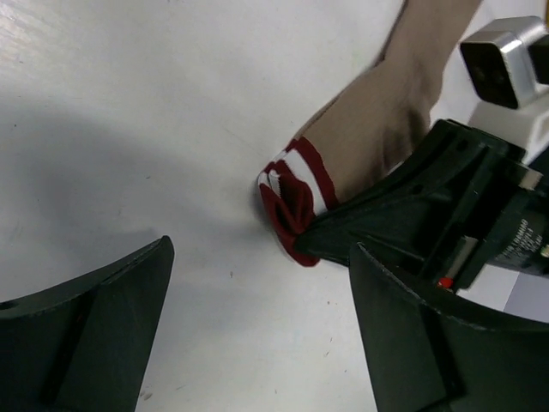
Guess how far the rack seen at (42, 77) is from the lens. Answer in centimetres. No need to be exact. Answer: I can't answer that: there isn't a rack in the photo.
